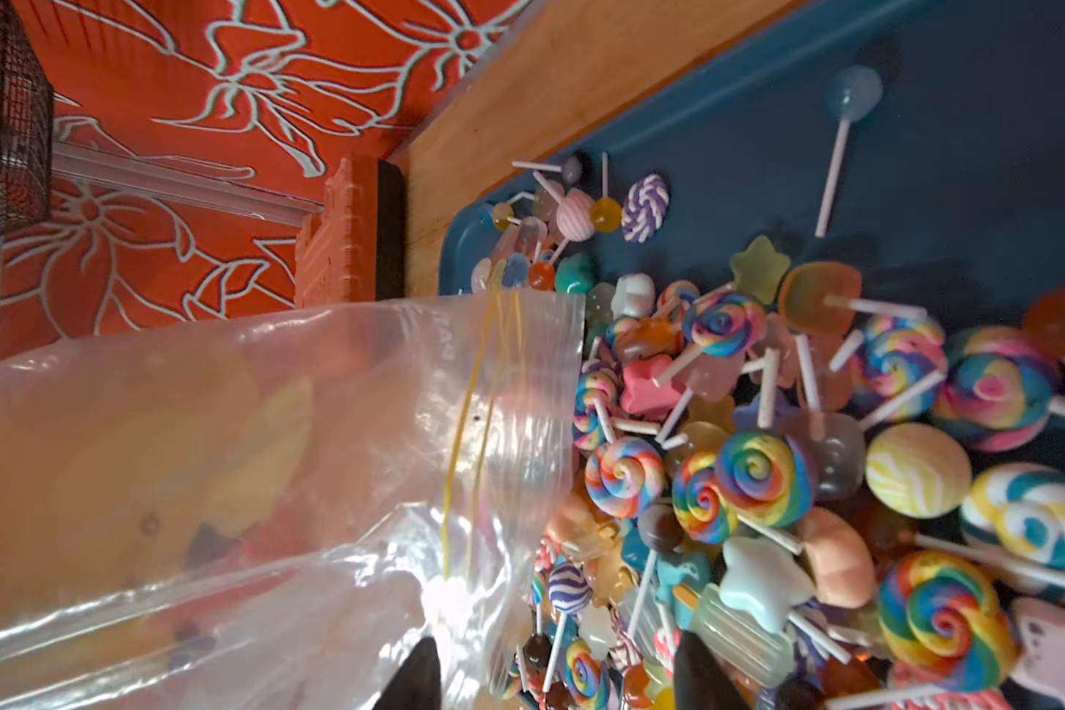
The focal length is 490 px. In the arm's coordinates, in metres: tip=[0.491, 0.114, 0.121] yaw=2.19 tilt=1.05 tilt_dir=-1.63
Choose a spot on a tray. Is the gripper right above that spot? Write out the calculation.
Tray: pixel (1012, 44)
Spot straight below the gripper: (754, 599)
Offset right in the image ≈ 0.056 m
Offset up in the image ≈ 0.130 m
Image right, in the arm's axes = (cos(yaw), sin(yaw)) = (cos(2.19), sin(2.19)) = (-0.580, 0.814)
Image up, in the arm's axes = (-sin(yaw), cos(yaw)) = (-0.814, -0.580)
Move = offset right × image right + offset up × image up = 0.056 × (-0.580, 0.814) + 0.130 × (-0.814, -0.580) = (-0.138, -0.030) m
Goal = tip + move = (0.491, 0.114) + (-0.138, -0.030) = (0.353, 0.084) m
Length of the move = √((-0.138)² + (-0.030)²) = 0.141 m
Lined up (within 0.02 m)? 0.141 ≥ 0.02, so no
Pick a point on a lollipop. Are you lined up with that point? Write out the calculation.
Lollipop: pixel (1002, 380)
Spot straight below the gripper: (754, 599)
Offset right in the image ≈ 0.050 m
Offset up in the image ≈ 0.053 m
Image right, in the arm's axes = (cos(yaw), sin(yaw)) = (cos(2.19), sin(2.19)) = (-0.580, 0.814)
Image up, in the arm's axes = (-sin(yaw), cos(yaw)) = (-0.814, -0.580)
Move = offset right × image right + offset up × image up = 0.050 × (-0.580, 0.814) + 0.053 × (-0.814, -0.580) = (-0.072, 0.010) m
Goal = tip + move = (0.491, 0.114) + (-0.072, 0.010) = (0.419, 0.124) m
Length of the move = √((-0.072)² + 0.010²) = 0.073 m
Lined up (within 0.02 m)? 0.073 ≥ 0.02, so no
